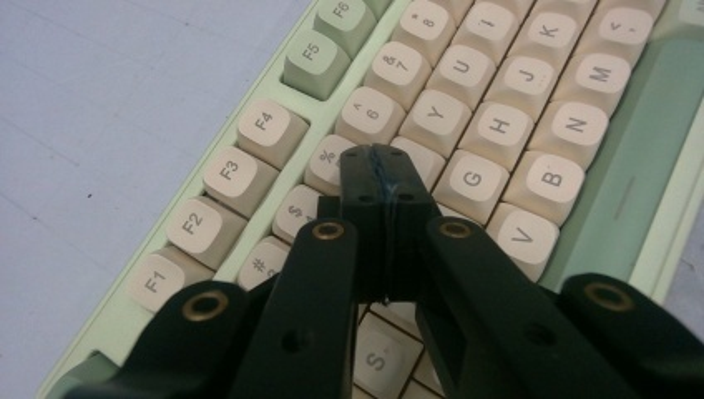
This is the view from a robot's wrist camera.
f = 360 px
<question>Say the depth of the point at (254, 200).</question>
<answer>11.2 cm or so.</answer>
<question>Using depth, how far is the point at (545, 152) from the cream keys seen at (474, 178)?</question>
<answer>The distance is about 2.3 cm.</answer>
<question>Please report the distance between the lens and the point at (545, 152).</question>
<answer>Approximately 10.5 cm.</answer>
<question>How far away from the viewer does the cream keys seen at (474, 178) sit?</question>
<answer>It's roughly 10.3 cm from the lens.</answer>
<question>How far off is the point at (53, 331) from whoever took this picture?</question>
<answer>About 14.6 cm from the camera.</answer>
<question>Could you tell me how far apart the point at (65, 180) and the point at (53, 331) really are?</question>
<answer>6.9 cm or so.</answer>
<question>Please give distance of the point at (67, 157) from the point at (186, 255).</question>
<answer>That's roughly 11.9 cm.</answer>
